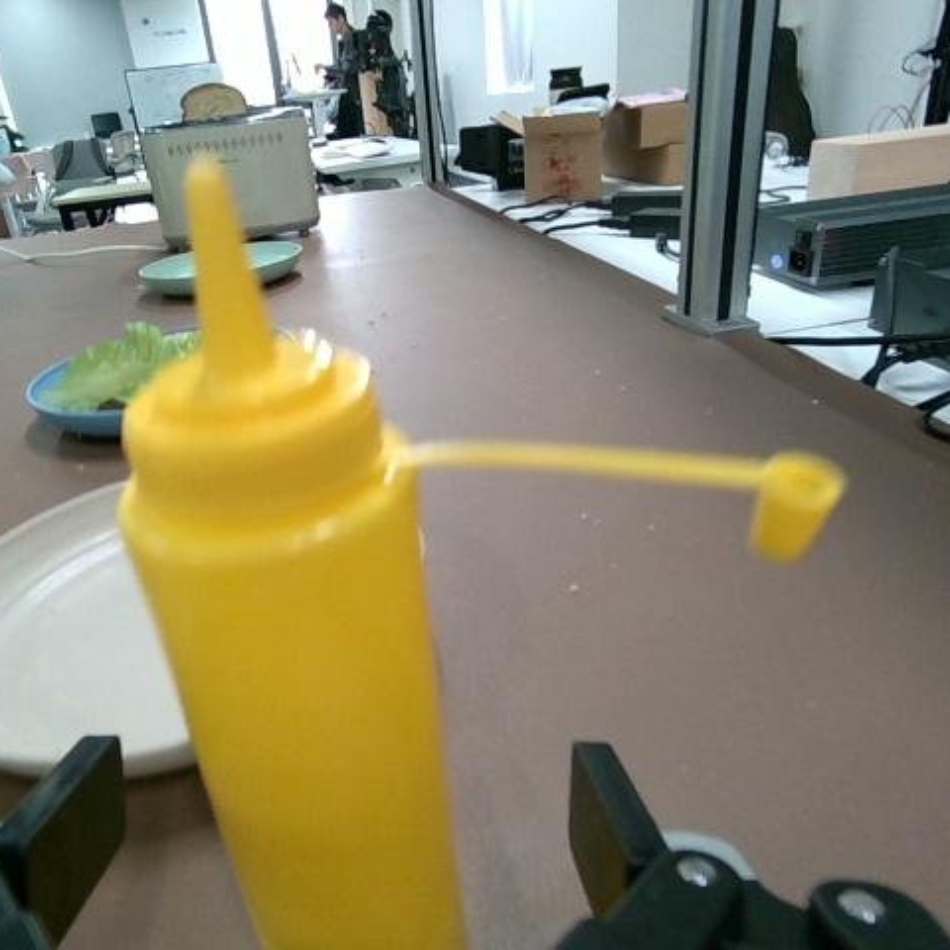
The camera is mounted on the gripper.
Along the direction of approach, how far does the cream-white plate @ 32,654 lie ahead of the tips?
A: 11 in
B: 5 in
B
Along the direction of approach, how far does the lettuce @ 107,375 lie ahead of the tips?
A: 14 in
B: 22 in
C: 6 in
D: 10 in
A
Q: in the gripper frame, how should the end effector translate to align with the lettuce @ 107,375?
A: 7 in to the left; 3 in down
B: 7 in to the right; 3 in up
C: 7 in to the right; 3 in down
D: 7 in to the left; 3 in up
D
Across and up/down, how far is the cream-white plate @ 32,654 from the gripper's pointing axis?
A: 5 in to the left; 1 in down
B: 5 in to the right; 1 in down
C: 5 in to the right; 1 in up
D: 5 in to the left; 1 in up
A
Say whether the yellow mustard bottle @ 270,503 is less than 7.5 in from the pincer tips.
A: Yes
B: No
A
